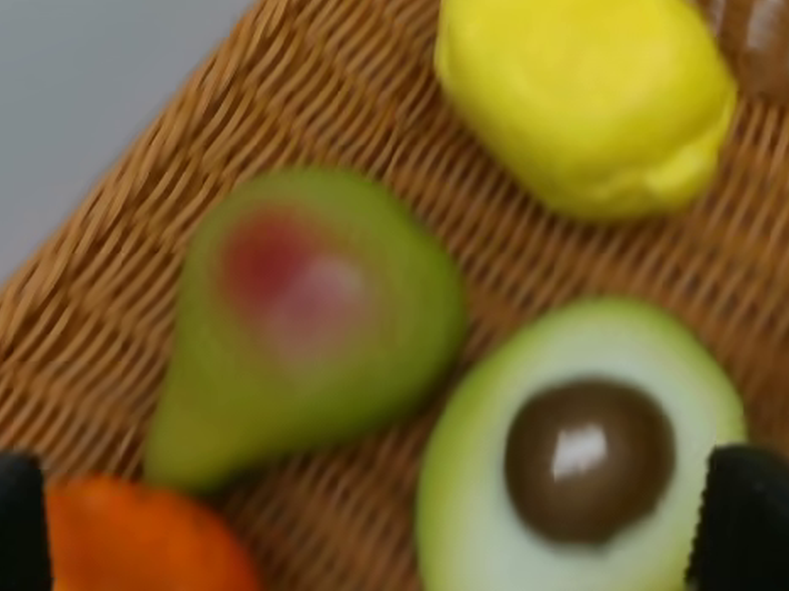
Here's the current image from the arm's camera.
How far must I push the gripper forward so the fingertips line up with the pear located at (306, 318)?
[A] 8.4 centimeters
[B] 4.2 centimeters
[A]
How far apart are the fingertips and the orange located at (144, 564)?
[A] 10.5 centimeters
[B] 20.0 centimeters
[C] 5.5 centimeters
[A]
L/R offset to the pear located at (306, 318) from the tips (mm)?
left 12 millimeters
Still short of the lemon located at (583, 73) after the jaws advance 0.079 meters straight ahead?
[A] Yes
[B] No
[A]
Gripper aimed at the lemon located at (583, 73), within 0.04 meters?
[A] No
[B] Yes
[A]
